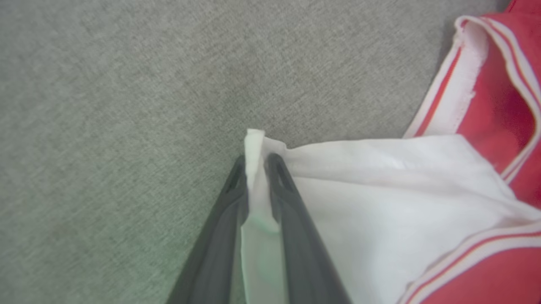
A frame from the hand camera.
Please report the distance between the lens and pixel x=205, y=44. [cm]
around 9.6 cm
How far is pixel x=487, y=85 from me, looking through this camera (cm)?
around 10.3 cm
What is the depth value of pixel x=471, y=74 (cm)?
around 10.3 cm
How far away does pixel x=39, y=117 sit from the point where this was shot (cm)?
around 8.9 cm
What depth would a depth sensor at the camera report for pixel x=487, y=199 (cm)?
around 9.1 cm
